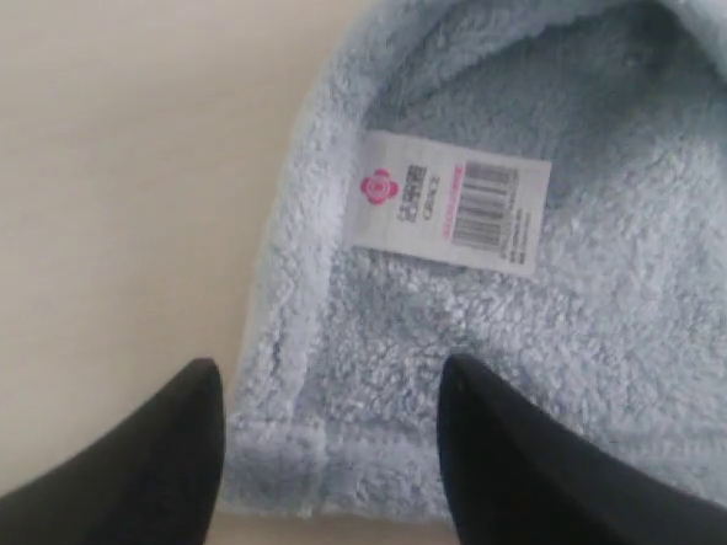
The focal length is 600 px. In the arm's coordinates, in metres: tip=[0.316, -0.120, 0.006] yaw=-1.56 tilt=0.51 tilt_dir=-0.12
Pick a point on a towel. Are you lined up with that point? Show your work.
Towel: pixel (602, 89)
Where the gripper would land: (332, 419)
Offset right in the image ≈ 0.072 m
Offset up in the image ≈ 0.084 m
Image right, in the arm's axes = (cos(yaw), sin(yaw)) = (cos(-1.56), sin(-1.56)) = (0.011, -1.000)
Image up, in the arm's axes = (-sin(yaw), cos(yaw)) = (1.000, 0.011)
Move = offset right × image right + offset up × image up = 0.072 × (0.011, -1.000) + 0.084 × (1.000, 0.011) = (0.085, -0.071) m
Target = tip + move = (0.316, -0.120) + (0.085, -0.071) = (0.401, -0.191) m
Distance to move = √(0.085² + (-0.071)²) = 0.111 m
Lined up (within 0.02 m)? 0.111 ≥ 0.02, so no
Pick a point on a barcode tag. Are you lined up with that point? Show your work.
Barcode tag: pixel (427, 199)
Where the gripper would land: (332, 419)
Offset right in the image ≈ 0.024 m
Offset up in the image ≈ 0.052 m
Image right, in the arm's axes = (cos(yaw), sin(yaw)) = (cos(-1.56), sin(-1.56)) = (0.011, -1.000)
Image up, in the arm's axes = (-sin(yaw), cos(yaw)) = (1.000, 0.011)
Move = offset right × image right + offset up × image up = 0.024 × (0.011, -1.000) + 0.052 × (1.000, 0.011) = (0.052, -0.023) m
Target = tip + move = (0.316, -0.120) + (0.052, -0.023) = (0.368, -0.143) m
Distance to move = √(0.052² + (-0.023)²) = 0.057 m
Lined up (within 0.02 m)? 0.057 ≥ 0.02, so no
